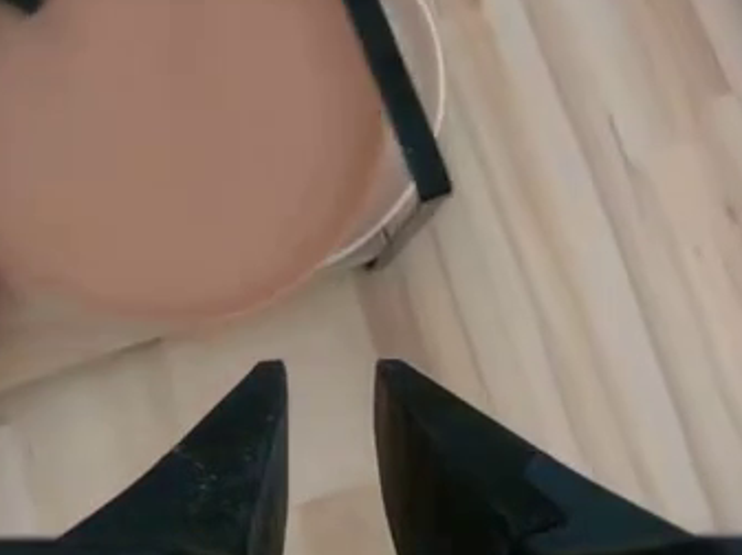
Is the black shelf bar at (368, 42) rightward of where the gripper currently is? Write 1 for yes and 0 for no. 1
